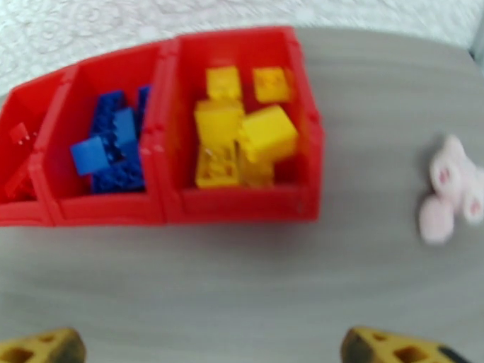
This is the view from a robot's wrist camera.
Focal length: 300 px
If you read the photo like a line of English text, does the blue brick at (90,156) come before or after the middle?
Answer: Before.
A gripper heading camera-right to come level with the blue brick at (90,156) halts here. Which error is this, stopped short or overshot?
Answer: Overshot.
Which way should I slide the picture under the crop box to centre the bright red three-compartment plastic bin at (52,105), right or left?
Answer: Right.
